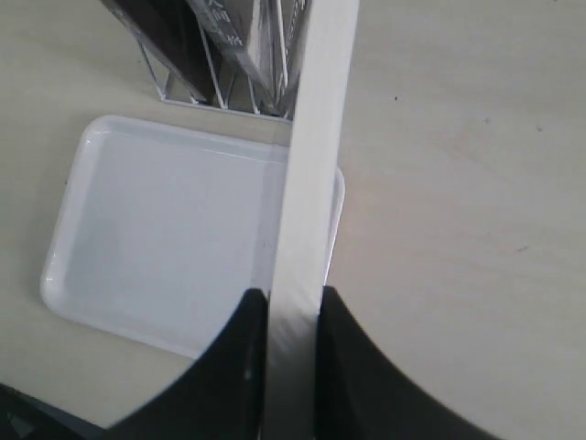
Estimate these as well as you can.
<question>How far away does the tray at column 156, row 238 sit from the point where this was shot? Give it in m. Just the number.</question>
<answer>0.418</answer>
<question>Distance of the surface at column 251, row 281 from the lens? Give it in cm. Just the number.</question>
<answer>39.3</answer>
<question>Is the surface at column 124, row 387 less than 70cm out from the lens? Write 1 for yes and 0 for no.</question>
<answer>1</answer>
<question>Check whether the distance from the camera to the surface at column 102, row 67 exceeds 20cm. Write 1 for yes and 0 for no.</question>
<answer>1</answer>
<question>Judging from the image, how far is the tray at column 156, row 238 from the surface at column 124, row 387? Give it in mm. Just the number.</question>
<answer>132</answer>
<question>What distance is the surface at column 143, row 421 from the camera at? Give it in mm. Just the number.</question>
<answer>62</answer>
